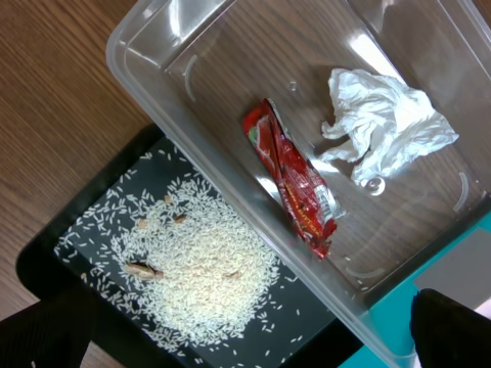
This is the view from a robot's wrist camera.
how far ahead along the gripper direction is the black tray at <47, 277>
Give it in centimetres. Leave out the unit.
15.6

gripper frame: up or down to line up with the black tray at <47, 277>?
down

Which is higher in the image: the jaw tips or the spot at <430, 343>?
The jaw tips.

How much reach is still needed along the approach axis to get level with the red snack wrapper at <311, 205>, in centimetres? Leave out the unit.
17.6

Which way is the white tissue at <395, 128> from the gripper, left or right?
right

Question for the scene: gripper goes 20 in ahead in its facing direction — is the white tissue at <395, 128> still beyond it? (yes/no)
No.

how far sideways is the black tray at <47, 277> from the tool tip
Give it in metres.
0.186 to the left

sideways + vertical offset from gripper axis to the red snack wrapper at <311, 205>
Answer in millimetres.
48 to the right, then 69 down

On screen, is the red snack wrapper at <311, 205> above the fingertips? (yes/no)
Yes.

